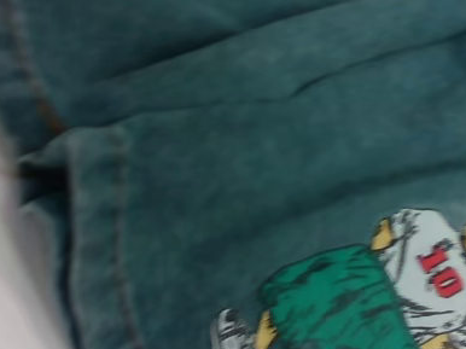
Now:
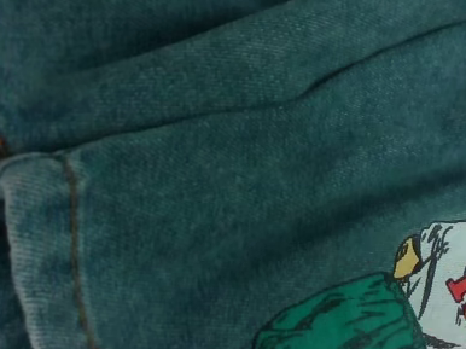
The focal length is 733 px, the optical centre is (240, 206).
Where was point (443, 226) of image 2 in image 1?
[412, 212]
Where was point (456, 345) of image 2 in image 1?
[428, 309]
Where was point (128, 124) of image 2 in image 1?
[156, 110]
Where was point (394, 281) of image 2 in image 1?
[372, 252]
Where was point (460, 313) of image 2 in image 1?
[429, 282]
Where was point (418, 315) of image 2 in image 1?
[394, 281]
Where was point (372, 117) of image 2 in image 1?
[348, 116]
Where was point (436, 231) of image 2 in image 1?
[406, 215]
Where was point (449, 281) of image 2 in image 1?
[419, 257]
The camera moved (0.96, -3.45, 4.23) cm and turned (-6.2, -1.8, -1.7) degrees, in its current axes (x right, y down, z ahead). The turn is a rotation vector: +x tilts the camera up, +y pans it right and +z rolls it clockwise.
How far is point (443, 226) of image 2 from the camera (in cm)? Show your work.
Same point in image 1: (412, 212)
Lens distortion: small
Corrected for the turn = (412, 212) rotated by (6.2, 1.8, 1.7) degrees = (438, 138)
Parallax in y = 138 - 226 = -88 px
Pixels from centre = 138 - 206 = -68 px
Depth = (focal length * move down - pixels from centre * move ahead) / parallax = (733 * (-3.45) - (-68) * 4.23) / (-88) = (-2528.85 - (-287.64)) / (-88) = -2241.21 / (-88) = 25.5 cm
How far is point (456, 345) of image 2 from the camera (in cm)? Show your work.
Same point in image 1: (428, 309)
Lens distortion: small
Corrected for the turn = (428, 309) rotated by (6.2, 1.8, 1.7) degrees = (449, 235)
Parallax in y = 235 - 345 = -110 px
Pixels from centre = 235 - 206 = 29 px
Depth = (focal length * move down - pixels from centre * move ahead) / parallax = (733 * (-3.45) - 29 * 4.23) / (-110) = (-2528.85 - 122.67) / (-110) = -2651.52 / (-110) = 24.1 cm
